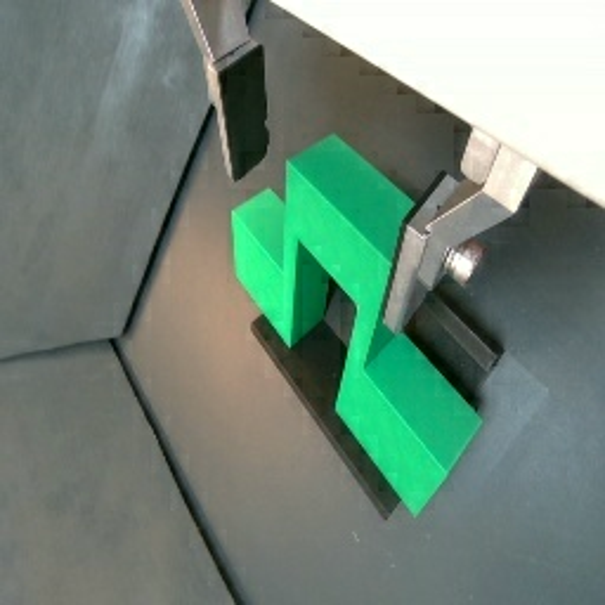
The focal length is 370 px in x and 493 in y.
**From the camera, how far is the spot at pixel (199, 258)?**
0.33 m.

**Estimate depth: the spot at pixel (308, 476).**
0.26 m.

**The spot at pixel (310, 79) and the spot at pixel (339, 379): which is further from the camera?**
The spot at pixel (310, 79).

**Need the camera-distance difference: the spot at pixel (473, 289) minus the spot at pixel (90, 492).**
-0.11 m.

